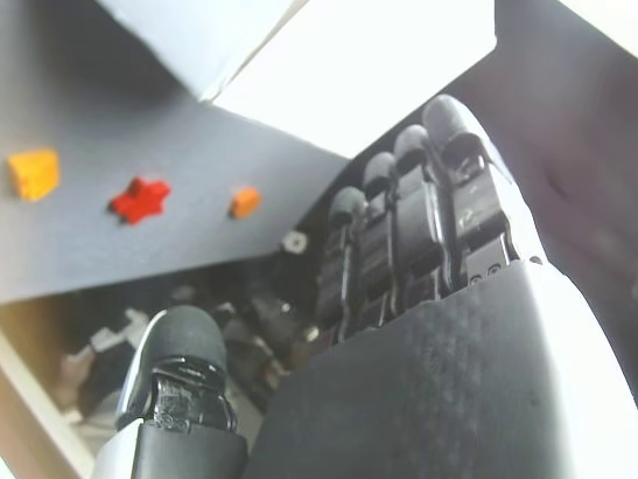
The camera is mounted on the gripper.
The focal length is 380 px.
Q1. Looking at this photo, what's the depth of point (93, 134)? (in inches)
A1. 14.0in

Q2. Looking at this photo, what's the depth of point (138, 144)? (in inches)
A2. 15.6in

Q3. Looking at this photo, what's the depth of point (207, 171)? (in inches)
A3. 19.9in

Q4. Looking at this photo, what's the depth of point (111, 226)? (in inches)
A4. 18.1in

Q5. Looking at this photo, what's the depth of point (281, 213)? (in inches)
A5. 30.7in

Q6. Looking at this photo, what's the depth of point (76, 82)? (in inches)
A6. 12.2in

